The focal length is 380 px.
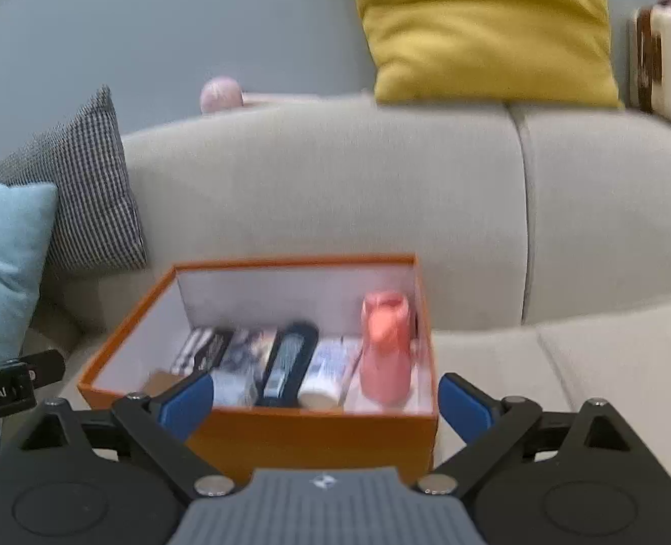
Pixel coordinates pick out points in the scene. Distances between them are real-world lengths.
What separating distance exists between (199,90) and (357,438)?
0.608 m

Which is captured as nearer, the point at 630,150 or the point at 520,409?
the point at 520,409

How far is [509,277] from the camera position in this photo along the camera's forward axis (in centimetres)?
46.4

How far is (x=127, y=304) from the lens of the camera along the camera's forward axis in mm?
517

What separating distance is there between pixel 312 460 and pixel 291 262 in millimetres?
219

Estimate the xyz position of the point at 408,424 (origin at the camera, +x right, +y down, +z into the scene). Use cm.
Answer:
(4.5, 9.3, 21.5)

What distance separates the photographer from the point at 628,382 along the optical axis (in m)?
0.334

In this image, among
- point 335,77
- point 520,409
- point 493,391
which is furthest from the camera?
point 335,77

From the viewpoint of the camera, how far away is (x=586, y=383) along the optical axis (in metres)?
0.350

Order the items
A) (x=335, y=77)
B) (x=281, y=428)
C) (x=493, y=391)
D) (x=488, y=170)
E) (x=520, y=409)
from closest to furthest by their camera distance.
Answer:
1. (x=520, y=409)
2. (x=281, y=428)
3. (x=493, y=391)
4. (x=488, y=170)
5. (x=335, y=77)

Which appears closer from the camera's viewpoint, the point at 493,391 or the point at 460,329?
the point at 493,391

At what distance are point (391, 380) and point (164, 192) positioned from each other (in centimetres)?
38.1

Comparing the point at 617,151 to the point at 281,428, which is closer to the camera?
the point at 281,428

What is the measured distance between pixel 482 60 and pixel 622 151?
24.4 cm

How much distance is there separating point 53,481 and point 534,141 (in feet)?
1.759

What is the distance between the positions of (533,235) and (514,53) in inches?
9.66

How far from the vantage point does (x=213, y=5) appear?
1.661 ft

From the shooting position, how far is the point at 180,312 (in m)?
0.448

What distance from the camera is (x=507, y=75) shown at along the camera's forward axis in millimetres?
412

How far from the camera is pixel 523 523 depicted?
0.044 metres

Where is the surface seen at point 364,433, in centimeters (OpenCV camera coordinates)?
(1.8, 10.1, 22.2)

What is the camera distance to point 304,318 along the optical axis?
17.48 inches

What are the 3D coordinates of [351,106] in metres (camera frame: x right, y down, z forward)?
(0.022, -0.220, 0.469)
